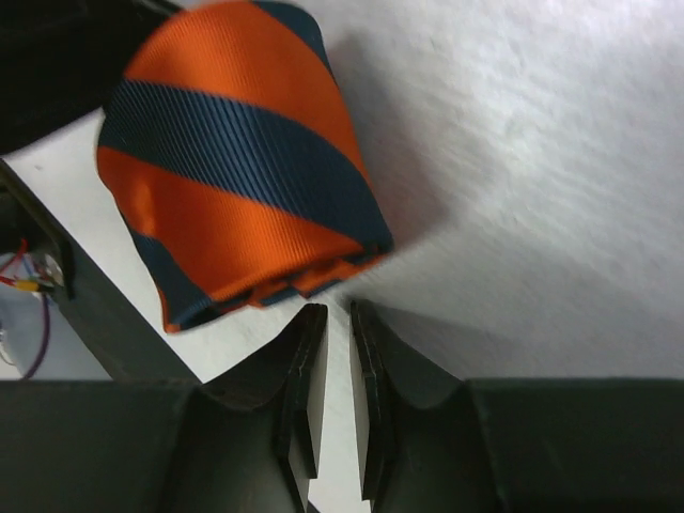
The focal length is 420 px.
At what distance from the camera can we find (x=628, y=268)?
0.307 ft

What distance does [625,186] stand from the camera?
0.292 ft

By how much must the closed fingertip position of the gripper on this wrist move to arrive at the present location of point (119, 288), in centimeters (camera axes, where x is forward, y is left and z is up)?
(15.4, 15.7, -0.5)

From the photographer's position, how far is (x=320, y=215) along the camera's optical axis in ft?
0.304

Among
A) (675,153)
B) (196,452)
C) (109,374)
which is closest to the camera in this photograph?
(196,452)

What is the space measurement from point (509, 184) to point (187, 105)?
0.257 ft

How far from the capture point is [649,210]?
0.287 feet

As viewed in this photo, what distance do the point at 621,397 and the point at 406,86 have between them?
9.9 centimetres

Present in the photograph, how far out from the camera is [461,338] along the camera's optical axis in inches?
5.07

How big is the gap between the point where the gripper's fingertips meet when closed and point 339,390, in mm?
47

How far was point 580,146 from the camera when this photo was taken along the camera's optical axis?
0.092m

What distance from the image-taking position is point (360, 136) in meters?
0.128

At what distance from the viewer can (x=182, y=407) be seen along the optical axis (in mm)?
32

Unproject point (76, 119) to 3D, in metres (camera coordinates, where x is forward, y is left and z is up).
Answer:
(0.129, 0.082, 0.042)

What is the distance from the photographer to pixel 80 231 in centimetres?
31.8

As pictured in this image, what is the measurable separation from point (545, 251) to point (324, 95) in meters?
0.066

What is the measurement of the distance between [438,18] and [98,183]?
0.241m

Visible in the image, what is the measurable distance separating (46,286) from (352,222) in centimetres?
43.3

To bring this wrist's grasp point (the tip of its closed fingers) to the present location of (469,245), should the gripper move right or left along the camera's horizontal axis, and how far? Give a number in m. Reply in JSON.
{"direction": "right", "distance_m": 0.039}

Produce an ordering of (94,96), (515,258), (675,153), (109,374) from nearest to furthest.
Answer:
(675,153) < (515,258) < (94,96) < (109,374)

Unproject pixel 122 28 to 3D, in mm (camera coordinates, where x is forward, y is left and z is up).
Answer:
(126, 66, 69)

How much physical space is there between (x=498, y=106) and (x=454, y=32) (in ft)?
0.068

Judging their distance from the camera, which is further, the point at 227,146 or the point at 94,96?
the point at 94,96

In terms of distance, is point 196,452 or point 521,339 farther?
point 521,339

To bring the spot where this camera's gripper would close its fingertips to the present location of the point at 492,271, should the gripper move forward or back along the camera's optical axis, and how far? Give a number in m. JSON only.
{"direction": "back", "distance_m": 0.034}

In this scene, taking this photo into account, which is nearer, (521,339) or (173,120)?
(173,120)

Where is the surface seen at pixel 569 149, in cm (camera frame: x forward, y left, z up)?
(9.3, -5.1, 2.4)
